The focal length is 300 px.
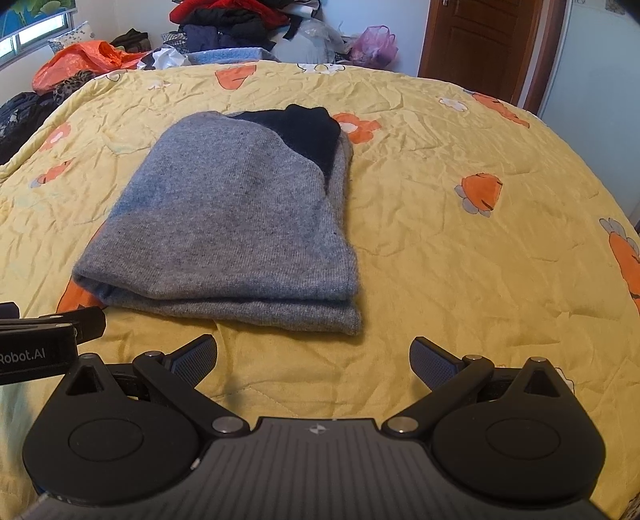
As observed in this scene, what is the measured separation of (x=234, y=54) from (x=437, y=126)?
0.685 metres

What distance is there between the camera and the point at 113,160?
313 mm

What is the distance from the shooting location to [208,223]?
0.671 ft

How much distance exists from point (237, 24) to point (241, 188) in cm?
159.0

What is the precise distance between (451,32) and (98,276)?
97.23 inches

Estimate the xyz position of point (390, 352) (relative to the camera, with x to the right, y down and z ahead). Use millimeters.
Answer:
(46, 53, 174)

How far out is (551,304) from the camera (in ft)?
0.637

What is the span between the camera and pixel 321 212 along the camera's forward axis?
0.666ft

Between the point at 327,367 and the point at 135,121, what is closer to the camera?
the point at 327,367

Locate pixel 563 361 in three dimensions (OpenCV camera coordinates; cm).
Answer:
(19.2, 7.3, 16.1)

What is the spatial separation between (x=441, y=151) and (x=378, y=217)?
0.567 ft

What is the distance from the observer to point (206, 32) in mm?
1137

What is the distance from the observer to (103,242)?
175mm

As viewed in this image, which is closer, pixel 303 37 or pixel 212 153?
pixel 212 153

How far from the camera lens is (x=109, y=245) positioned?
17.5 cm

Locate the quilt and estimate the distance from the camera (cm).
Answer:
[459,260], 22.2 cm

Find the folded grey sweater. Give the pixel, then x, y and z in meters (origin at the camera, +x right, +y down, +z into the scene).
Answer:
(236,228), at (-0.057, -0.028, 0.206)

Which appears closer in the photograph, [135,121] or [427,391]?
[427,391]

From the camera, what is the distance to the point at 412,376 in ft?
0.542
